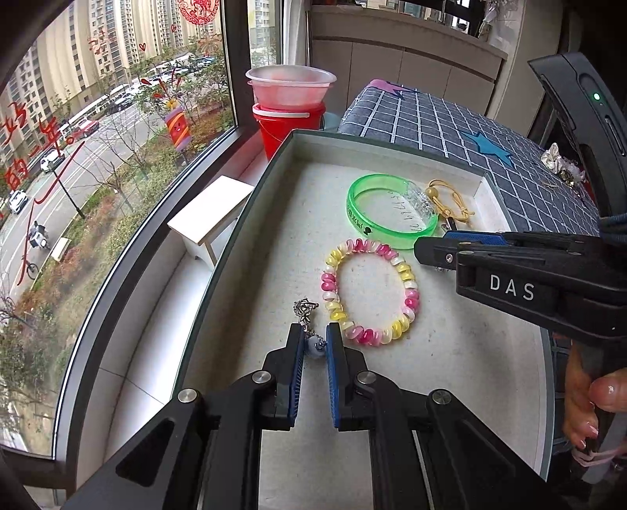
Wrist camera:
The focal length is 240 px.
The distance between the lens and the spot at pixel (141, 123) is 50.0 centimeters.
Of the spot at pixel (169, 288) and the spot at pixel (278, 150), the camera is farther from the spot at pixel (169, 288).
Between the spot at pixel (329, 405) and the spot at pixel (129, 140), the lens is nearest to the spot at pixel (329, 405).
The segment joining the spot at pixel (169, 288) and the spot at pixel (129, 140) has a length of 52.6 centimeters.
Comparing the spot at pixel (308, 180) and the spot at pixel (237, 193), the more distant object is the spot at pixel (237, 193).
